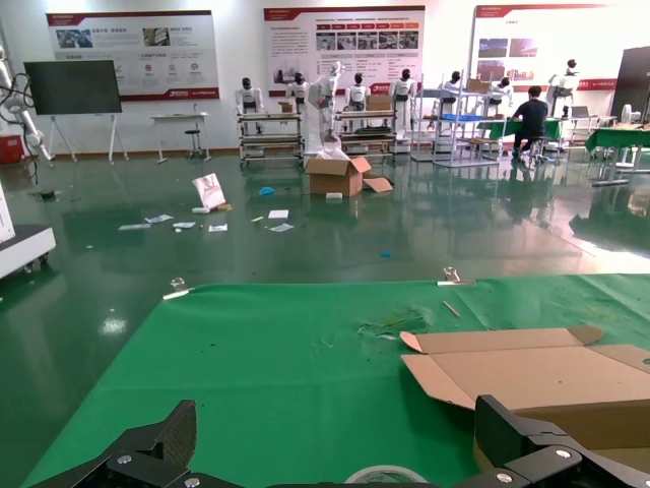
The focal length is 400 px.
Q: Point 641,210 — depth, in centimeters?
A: 374.2 cm.
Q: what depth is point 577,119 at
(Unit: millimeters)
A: About 5556 mm.
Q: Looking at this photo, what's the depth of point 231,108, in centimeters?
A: Depth: 593.1 cm.
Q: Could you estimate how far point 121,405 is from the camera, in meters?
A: Roughly 0.502 m.
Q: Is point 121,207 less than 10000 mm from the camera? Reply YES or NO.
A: YES.
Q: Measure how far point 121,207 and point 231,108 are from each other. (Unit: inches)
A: Around 104.5 in, point to point.
